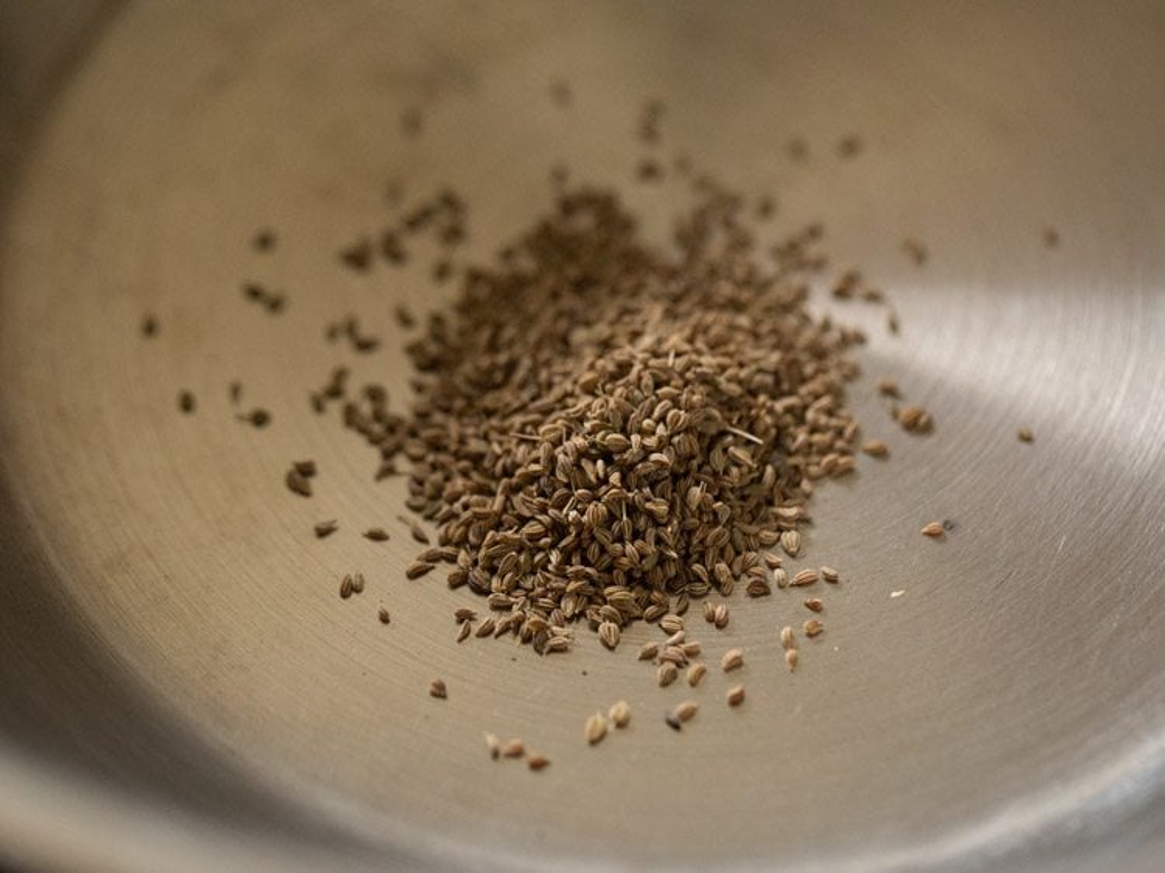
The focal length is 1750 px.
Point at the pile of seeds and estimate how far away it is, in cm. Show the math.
Location: (619, 417)
Edges: (409, 575), (824, 263)
Size in pixels = √((824 − 409)² + (575 − 263)²) = 519 px
Actual size ≈ 4.3 cm
Depth = focal length × actual size / size in pixels = 1750 × 4.3 / 519 = 14.5 cm
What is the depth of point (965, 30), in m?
0.168
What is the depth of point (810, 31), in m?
0.171
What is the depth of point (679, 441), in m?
0.140
